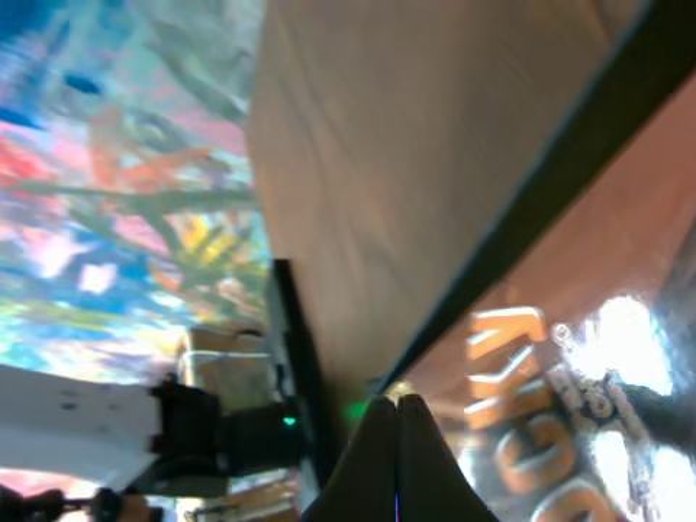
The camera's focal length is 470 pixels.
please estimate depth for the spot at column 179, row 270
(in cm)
roughly 151.4cm

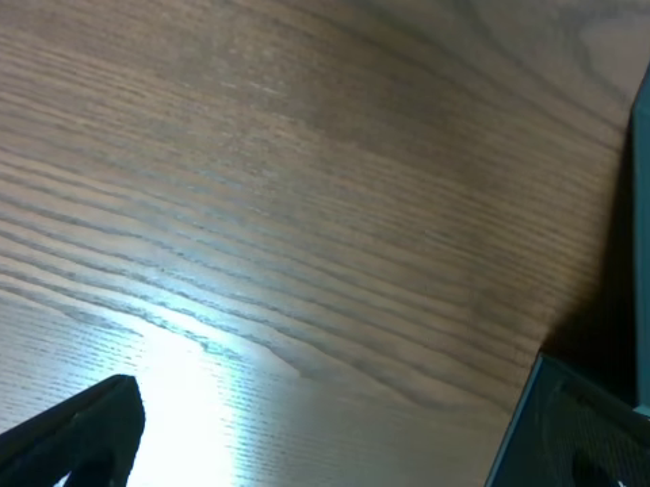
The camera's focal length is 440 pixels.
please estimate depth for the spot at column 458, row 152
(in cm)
roughly 26.2cm

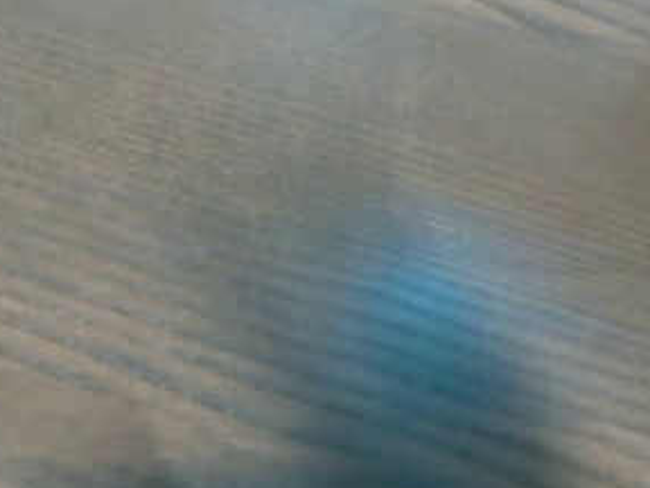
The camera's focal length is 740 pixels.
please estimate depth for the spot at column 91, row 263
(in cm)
roughly 20.1cm

